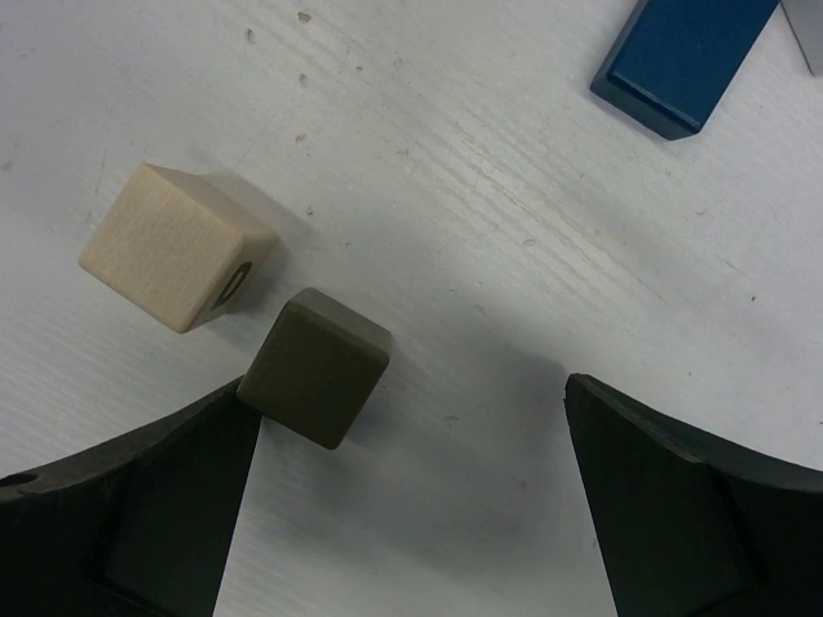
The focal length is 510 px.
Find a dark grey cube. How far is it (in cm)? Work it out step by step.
Location: (316, 365)
Opposite edges: (266, 338), (368, 397)
Size in the image = √((368 - 266)² + (397 - 338)²) = 118 px
Actual size ≈ 2.8 cm
Depth = focal length × actual size / size in the image = 510 × 2.8 / 118 = 12.1 cm
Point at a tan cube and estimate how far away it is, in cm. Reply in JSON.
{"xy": [175, 246], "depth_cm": 11.5}
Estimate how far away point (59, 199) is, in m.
0.140
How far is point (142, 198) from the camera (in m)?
0.113
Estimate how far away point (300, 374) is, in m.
0.121
